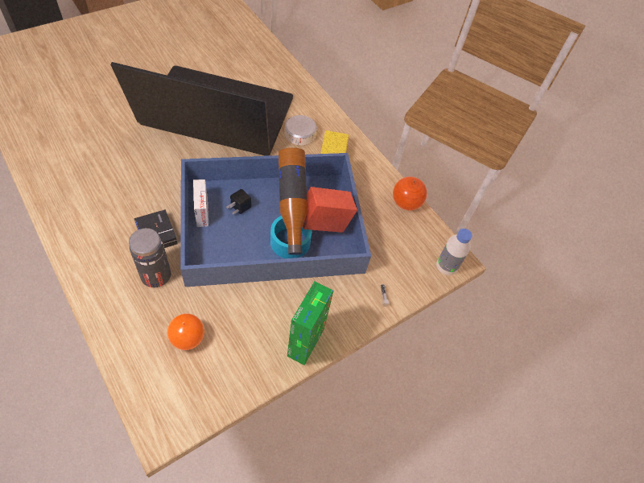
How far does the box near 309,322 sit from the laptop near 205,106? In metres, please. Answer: approx. 0.60 metres
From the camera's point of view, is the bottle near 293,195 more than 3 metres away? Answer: no
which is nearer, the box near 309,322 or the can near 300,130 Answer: the box
